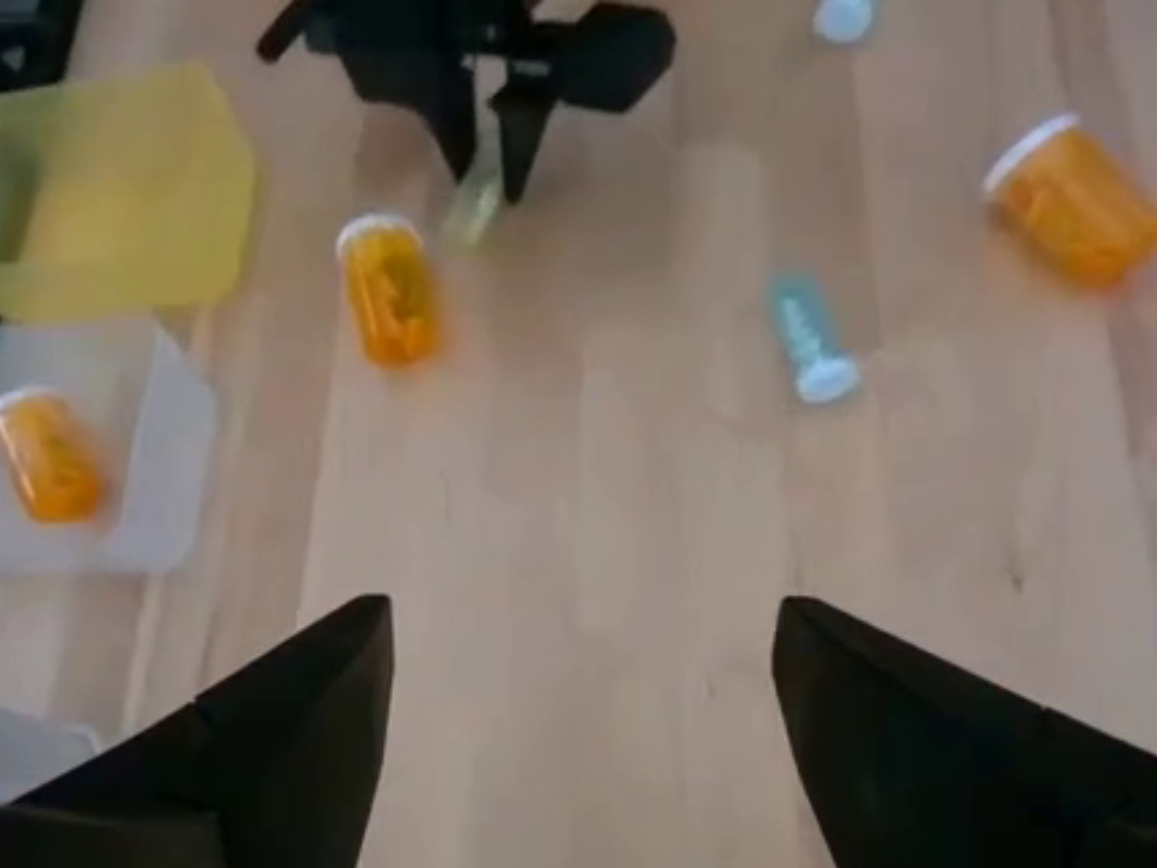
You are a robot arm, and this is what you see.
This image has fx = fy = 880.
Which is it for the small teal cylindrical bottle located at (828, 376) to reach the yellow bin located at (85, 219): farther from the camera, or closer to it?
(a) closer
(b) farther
b

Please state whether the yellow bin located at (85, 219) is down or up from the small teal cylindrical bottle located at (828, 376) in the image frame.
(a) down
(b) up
b

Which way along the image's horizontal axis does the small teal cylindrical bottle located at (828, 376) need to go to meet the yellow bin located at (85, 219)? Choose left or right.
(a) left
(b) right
a

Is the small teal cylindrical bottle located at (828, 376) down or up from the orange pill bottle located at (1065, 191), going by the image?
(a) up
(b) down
b

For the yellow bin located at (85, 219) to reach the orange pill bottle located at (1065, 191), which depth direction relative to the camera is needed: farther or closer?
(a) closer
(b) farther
a

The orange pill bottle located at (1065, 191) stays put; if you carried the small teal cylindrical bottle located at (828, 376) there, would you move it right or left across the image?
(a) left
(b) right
b

